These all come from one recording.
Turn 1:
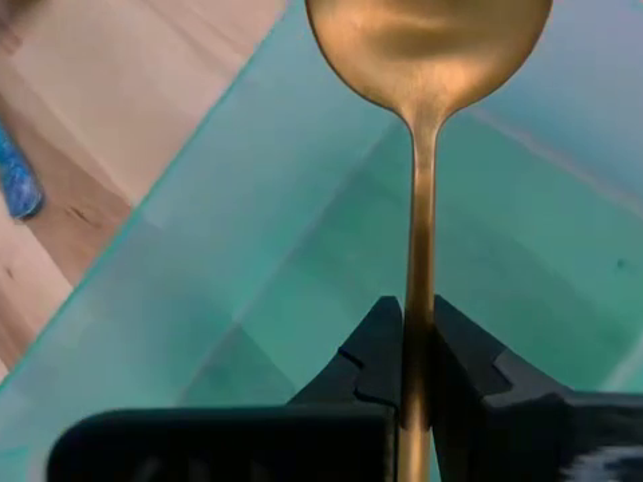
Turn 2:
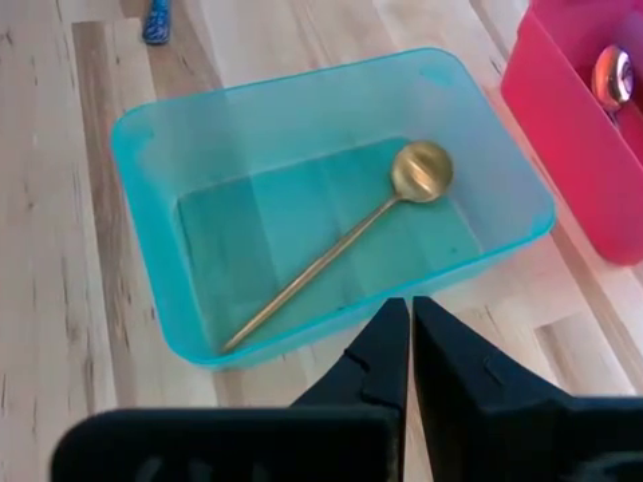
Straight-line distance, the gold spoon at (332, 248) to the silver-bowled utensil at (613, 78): 10 in.
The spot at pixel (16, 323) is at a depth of 9 in.
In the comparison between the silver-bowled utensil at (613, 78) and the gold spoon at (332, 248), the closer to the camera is the gold spoon.
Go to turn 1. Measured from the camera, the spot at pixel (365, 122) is 7 in away.
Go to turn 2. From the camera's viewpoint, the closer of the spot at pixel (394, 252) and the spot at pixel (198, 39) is the spot at pixel (394, 252).
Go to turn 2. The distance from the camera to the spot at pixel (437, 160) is 10 in.
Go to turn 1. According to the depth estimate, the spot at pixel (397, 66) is 4 in from the camera.
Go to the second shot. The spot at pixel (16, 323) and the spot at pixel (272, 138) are 6 in apart.
